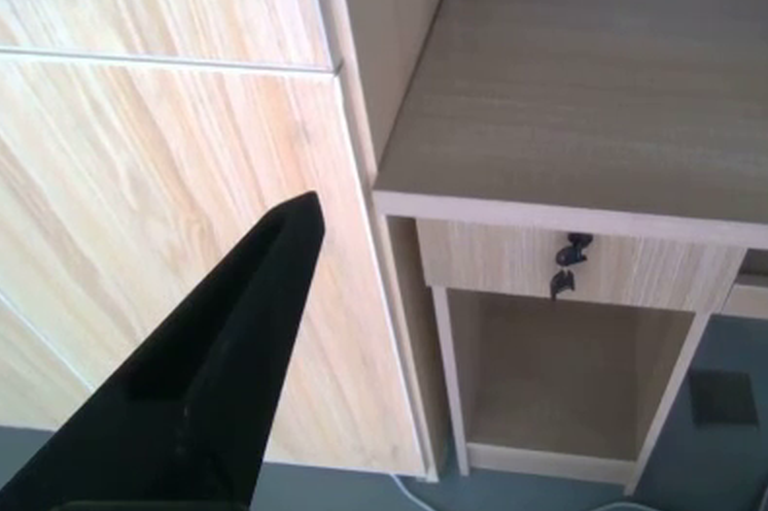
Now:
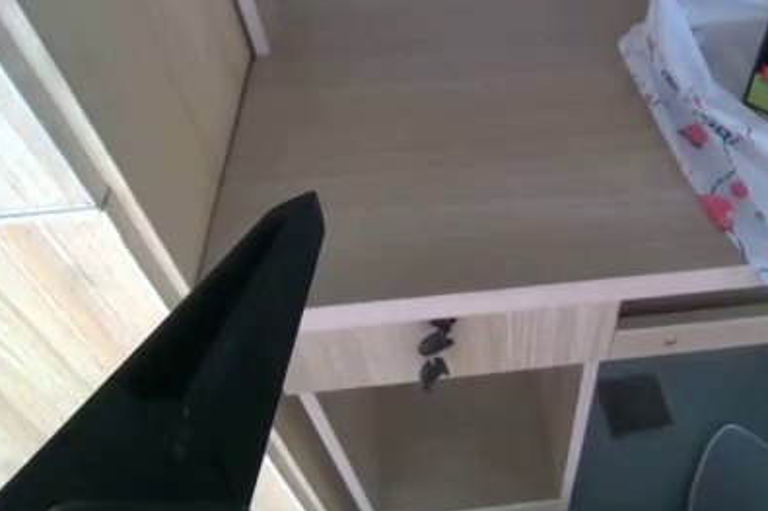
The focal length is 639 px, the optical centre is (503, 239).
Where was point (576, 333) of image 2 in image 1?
[698, 275]
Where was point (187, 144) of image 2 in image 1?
[394, 47]
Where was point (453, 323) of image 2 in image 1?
[590, 240]
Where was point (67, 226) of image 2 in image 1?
[306, 85]
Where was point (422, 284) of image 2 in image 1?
[571, 197]
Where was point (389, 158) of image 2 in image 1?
[554, 92]
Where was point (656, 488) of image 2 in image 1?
[731, 480]
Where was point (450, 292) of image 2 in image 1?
[593, 207]
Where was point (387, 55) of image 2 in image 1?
[562, 7]
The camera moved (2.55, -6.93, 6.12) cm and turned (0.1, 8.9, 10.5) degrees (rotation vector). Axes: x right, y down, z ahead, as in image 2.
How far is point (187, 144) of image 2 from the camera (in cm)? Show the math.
Same point in image 1: (394, 47)
Lens distortion: small
Corrected for the turn = (394, 47) rotated by (-0.1, -8.9, -10.5) degrees = (254, 73)
Parallax in y = 73 - 144 = -71 px
Pixels from centre = 73 - 239 = -166 px
Depth = (focal length * move down - pixels from centre * move ahead) / parallax = (639 * (-6.93) - (-166) * 6.12) / (-71) = (-4428.27 - (-1015.92)) / (-71) = -3412.35 / (-71) = 48.1 cm
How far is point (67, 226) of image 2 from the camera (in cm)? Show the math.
Same point in image 1: (306, 85)
Lens distortion: small
Corrected for the turn = (306, 85) rotated by (-0.1, -8.9, -10.5) degrees = (164, 126)
Parallax in y = 126 - 226 = -100 px
Pixels from centre = 126 - 239 = -113 px
Depth = (focal length * move down - pixels from centre * move ahead) / parallax = (639 * (-6.93) - (-113) * 6.12) / (-100) = (-4428.27 - (-691.56)) / (-100) = -3736.71 / (-100) = 37.4 cm
